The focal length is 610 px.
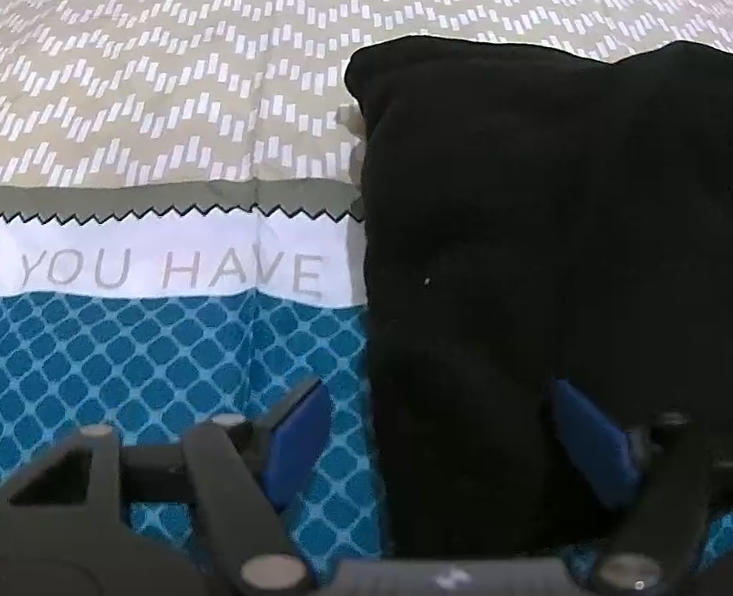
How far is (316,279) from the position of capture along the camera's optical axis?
0.761 feet

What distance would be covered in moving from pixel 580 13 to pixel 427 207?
0.250m

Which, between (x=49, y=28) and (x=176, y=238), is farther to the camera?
(x=49, y=28)

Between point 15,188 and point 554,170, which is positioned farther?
point 15,188

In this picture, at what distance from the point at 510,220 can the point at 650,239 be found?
46 mm

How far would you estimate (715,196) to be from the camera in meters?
0.190

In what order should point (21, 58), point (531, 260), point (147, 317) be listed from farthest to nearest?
point (21, 58) > point (147, 317) > point (531, 260)

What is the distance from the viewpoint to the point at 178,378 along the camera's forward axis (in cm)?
19.9

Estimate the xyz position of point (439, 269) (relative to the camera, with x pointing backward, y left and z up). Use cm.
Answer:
(-18.7, -2.3, 0.9)

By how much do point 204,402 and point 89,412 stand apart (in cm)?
4.1

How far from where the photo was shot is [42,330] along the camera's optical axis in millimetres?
204

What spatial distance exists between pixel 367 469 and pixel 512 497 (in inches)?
2.08

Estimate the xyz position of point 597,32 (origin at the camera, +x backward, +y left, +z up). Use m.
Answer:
(-0.337, -0.144, 0.168)

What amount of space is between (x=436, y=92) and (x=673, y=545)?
0.605ft

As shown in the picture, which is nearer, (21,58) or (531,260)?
(531,260)

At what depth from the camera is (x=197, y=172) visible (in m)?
0.258

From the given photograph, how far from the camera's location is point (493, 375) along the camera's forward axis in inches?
6.52

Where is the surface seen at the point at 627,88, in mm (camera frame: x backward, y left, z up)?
(-194, -93, 75)

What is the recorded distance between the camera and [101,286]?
0.223m

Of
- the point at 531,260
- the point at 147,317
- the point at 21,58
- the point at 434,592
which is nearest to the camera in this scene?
the point at 434,592

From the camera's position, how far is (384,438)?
176 mm

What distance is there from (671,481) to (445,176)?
0.140m

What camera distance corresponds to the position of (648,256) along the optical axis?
0.568 feet
